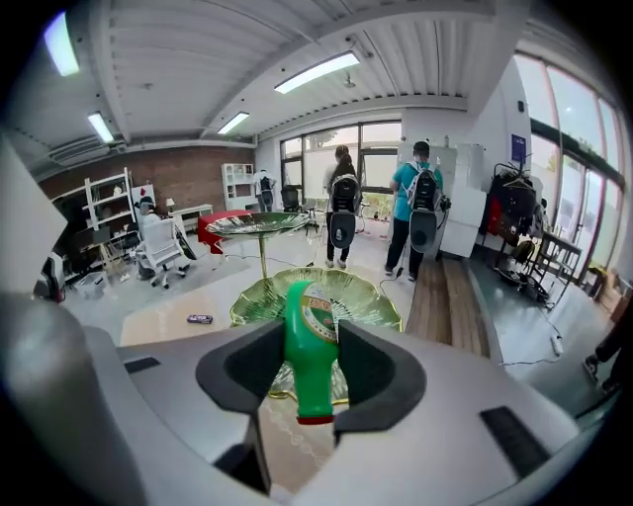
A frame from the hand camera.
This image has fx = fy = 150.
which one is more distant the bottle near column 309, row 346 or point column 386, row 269 point column 386, row 269
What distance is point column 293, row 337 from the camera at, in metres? 0.087 metres
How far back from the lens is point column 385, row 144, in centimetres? 259.2 centimetres
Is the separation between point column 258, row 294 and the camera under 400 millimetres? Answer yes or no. yes
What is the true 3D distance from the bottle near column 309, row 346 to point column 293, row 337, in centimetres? 1.2 centimetres
